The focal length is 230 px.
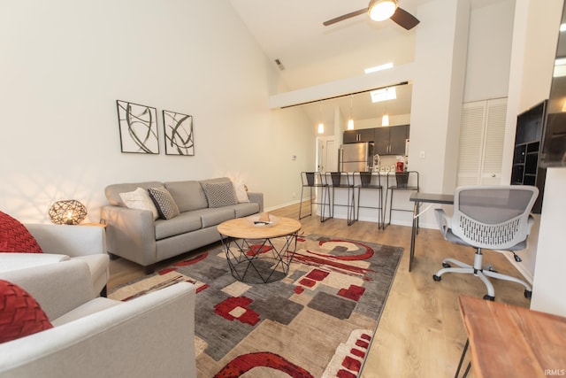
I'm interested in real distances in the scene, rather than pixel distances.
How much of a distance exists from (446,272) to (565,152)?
1486 millimetres

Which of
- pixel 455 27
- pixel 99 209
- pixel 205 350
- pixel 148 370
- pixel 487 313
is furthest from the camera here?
pixel 455 27

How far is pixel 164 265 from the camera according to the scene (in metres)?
2.41

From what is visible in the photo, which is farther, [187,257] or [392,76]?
[392,76]

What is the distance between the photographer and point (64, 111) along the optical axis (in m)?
2.33

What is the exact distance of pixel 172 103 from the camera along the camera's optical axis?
10.8 feet

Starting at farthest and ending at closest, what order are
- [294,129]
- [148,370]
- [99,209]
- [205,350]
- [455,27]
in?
[294,129]
[455,27]
[99,209]
[205,350]
[148,370]

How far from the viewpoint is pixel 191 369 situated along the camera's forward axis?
838 millimetres

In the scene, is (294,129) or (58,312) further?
(294,129)

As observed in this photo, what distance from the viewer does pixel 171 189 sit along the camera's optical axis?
3113 millimetres

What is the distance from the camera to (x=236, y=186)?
3.77m

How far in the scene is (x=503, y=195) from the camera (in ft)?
5.36

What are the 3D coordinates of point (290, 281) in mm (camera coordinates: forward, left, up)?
(2023, -67, -831)

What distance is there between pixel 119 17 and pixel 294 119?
13.9 ft

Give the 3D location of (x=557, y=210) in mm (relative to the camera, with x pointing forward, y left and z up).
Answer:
(1238, -1504, -116)

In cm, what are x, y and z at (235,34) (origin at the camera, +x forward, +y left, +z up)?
(423, 89, 288)

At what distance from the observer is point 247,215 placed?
3418 mm

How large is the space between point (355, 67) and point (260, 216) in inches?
171

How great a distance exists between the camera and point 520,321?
31.9 inches

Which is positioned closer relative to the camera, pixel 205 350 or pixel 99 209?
pixel 205 350

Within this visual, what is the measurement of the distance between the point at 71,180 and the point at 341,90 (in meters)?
4.13

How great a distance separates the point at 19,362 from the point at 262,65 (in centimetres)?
538

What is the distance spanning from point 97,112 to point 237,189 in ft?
6.53
